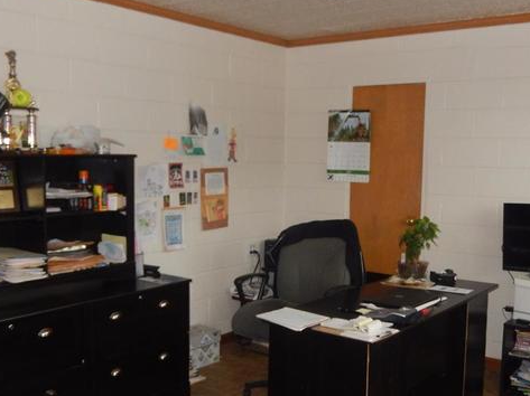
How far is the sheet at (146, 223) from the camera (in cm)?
429.2
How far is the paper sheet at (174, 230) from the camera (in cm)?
439.1
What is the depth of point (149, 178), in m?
4.189
